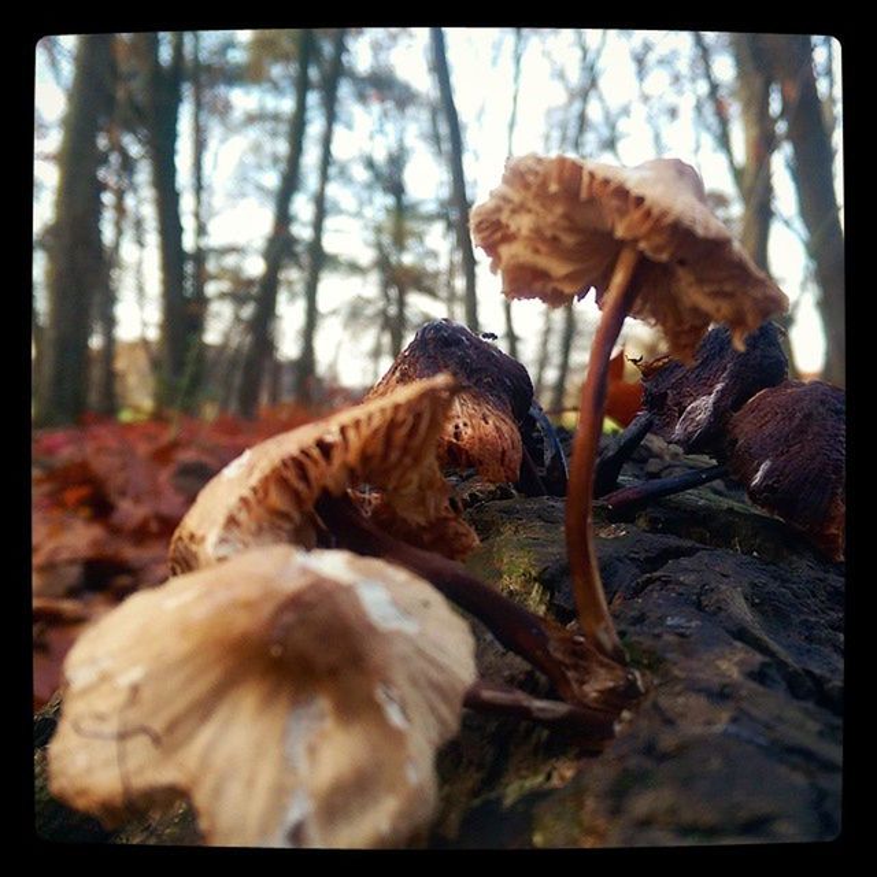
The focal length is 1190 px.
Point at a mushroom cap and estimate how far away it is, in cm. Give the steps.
Position in the image: (270, 702)
Opposite edges: (60, 722), (472, 681)
Size in pixels = √((472 − 60)² + (722 − 681)²) = 414 px
Actual size ≈ 5.1 cm
Distance = focal length × actual size ÷ size in pixels = 1190 × 5.1 ÷ 414 = 14.7 cm
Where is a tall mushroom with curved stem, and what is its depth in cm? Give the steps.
Position in the image: (628, 278)
Opposite edges: (611, 657), (620, 167)
Size in pixels = √((620 − 611)² + (657 − 167)²) = 490 px
Actual size ≈ 7.4 cm
Distance = focal length × actual size ÷ size in pixels = 1190 × 7.4 ÷ 490 = 18.0 cm
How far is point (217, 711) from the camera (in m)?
0.147
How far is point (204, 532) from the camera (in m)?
0.161
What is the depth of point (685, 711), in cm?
17.2
